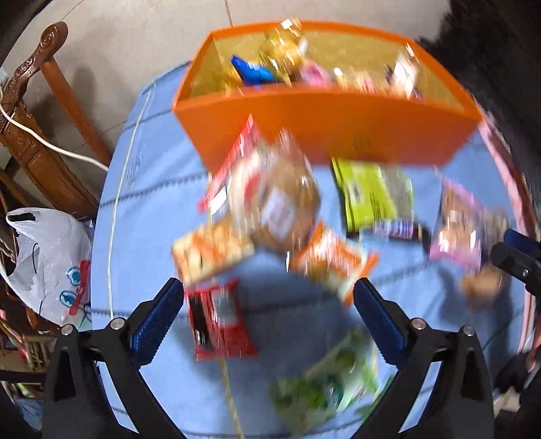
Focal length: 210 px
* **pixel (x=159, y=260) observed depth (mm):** 239
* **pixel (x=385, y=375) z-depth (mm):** 164
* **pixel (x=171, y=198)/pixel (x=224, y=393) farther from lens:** pixel (x=171, y=198)
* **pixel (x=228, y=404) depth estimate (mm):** 171
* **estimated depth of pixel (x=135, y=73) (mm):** 309
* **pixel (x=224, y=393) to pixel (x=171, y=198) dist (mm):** 258
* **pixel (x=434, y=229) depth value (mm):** 208
